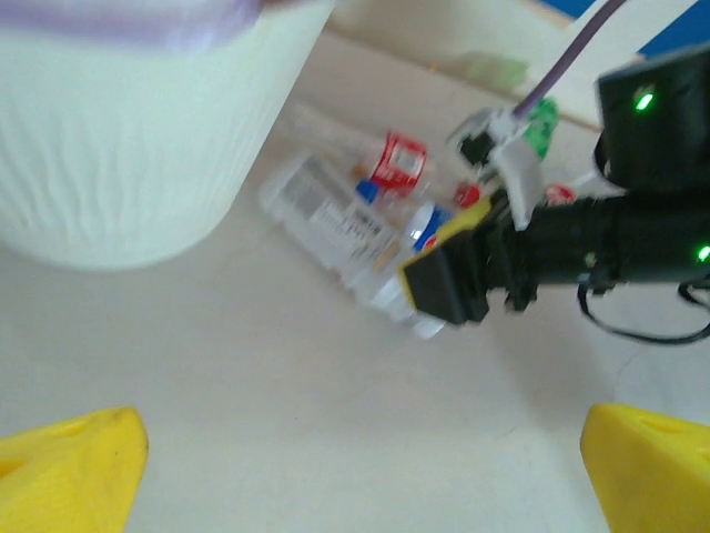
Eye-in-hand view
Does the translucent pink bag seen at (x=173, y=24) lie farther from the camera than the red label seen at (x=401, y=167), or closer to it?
closer
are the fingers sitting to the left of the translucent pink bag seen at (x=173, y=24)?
No.
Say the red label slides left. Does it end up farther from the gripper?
No.
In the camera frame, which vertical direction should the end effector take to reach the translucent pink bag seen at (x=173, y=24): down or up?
up
